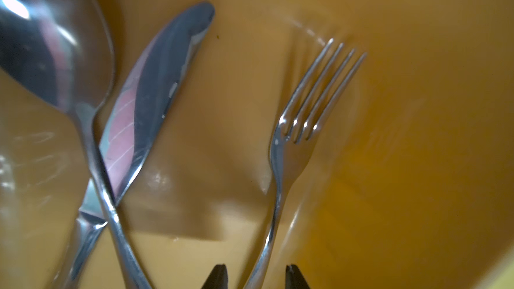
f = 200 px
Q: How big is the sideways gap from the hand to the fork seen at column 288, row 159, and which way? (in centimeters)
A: Best guess: 1.8cm right.
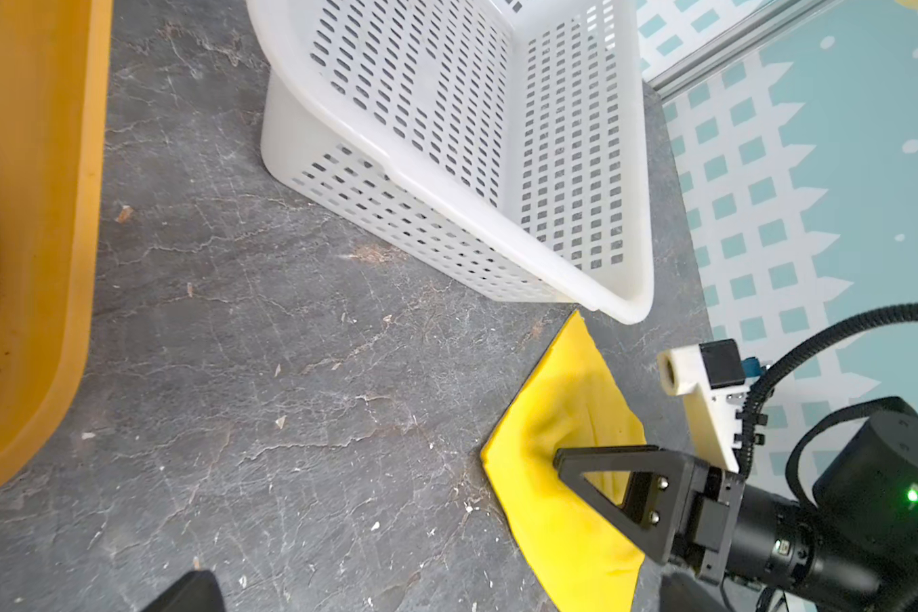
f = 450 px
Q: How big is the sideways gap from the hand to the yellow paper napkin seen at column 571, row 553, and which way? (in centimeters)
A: Best guess: 10.9cm right.
